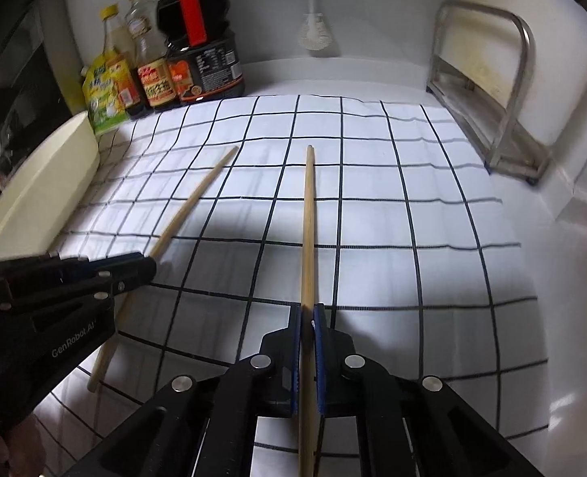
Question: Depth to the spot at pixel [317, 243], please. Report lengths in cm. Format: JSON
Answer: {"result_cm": 15.4}

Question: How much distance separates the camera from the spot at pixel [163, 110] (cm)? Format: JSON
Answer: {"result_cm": 33.1}

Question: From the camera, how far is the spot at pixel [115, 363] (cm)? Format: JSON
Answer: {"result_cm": 11.7}

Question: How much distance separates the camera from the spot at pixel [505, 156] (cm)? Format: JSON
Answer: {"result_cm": 16.7}

